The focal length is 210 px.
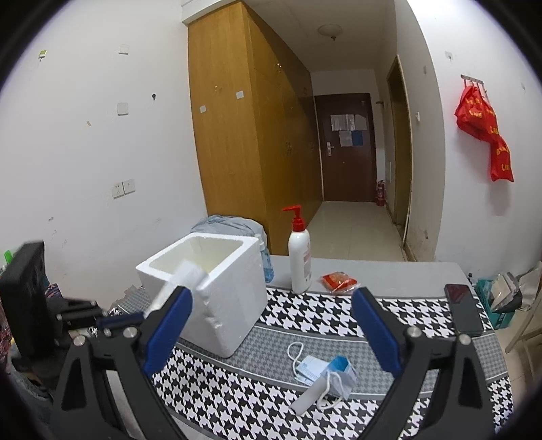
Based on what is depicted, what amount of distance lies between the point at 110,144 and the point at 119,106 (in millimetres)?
274

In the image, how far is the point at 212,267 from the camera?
1.487 feet

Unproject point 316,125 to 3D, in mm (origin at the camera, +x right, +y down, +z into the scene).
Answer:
(827, -1925, 3399)

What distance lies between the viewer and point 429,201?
1.214m

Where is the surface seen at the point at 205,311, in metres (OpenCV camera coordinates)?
(-0.092, 0.114, 0.265)

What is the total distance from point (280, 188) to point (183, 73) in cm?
139.7

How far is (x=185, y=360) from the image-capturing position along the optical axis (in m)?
0.304

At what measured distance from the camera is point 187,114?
1.445 metres

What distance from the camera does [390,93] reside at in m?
1.869

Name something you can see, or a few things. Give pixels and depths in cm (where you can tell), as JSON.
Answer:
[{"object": "box", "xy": [210, 291], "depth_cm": 26.4}, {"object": "cloth", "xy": [183, 281], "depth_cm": 18.6}, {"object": "red snack packet", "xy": [339, 281], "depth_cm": 44.6}, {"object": "white pump bottle", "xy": [300, 257], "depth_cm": 43.0}, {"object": "houndstooth tablecloth", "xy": [305, 315], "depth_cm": 39.7}, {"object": "dark phone", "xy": [462, 313]}]

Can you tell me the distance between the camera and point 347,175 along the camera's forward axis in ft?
11.725

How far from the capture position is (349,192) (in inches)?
144.36

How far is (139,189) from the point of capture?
114.7cm

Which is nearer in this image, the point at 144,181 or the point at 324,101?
the point at 144,181

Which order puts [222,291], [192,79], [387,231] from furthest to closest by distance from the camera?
[387,231] > [192,79] > [222,291]

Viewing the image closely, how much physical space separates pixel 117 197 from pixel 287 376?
1.290 meters

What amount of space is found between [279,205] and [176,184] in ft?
3.000

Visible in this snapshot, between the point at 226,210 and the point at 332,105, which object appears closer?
the point at 226,210
